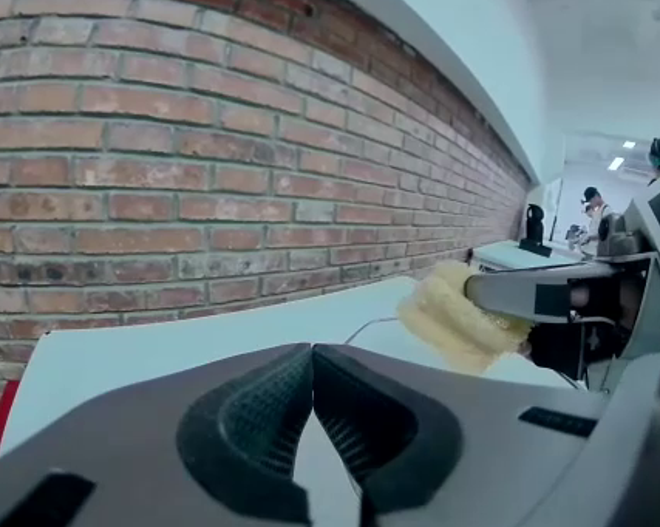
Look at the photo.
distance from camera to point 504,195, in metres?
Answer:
1.529 metres
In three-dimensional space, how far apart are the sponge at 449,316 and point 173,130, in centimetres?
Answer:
45.8 centimetres
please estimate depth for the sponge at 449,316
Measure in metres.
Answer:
0.185 metres
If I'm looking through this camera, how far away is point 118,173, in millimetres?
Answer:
271 millimetres
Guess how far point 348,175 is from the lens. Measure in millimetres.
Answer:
561 millimetres
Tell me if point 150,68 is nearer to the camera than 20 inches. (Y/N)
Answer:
Y
